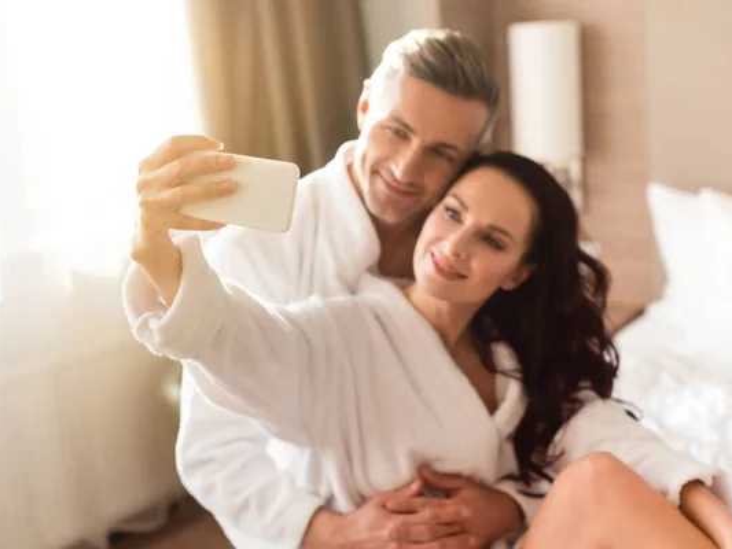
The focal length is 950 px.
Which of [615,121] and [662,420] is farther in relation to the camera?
[615,121]

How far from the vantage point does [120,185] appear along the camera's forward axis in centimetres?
245

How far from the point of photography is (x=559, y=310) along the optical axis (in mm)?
1585

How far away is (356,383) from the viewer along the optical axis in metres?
1.44

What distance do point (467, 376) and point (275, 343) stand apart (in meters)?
0.38

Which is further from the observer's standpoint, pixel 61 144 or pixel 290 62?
pixel 290 62

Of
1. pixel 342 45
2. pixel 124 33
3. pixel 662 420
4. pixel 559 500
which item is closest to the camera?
pixel 559 500

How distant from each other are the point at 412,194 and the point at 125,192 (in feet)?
3.84

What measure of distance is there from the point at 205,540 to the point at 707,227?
161 centimetres

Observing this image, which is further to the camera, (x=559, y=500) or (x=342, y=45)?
(x=342, y=45)

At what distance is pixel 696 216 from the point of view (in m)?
2.62

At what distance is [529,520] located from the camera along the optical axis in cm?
149

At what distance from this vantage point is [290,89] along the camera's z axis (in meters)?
2.83

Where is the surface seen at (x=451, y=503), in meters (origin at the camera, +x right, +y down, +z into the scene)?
(0.13, 0.34, 1.41)

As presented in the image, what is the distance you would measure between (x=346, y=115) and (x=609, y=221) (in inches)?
35.8

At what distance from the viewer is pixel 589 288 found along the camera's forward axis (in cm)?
163

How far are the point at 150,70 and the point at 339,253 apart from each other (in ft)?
3.78

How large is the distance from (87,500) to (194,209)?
1.55 m

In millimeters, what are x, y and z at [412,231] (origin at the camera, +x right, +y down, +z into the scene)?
(82, -76, 1675)

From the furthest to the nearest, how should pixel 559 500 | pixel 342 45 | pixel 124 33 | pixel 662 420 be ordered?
pixel 342 45
pixel 124 33
pixel 662 420
pixel 559 500

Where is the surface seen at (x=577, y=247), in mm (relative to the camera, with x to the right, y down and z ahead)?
(348, -44, 1567)

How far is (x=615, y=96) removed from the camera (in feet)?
9.73

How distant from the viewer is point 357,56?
2988 mm
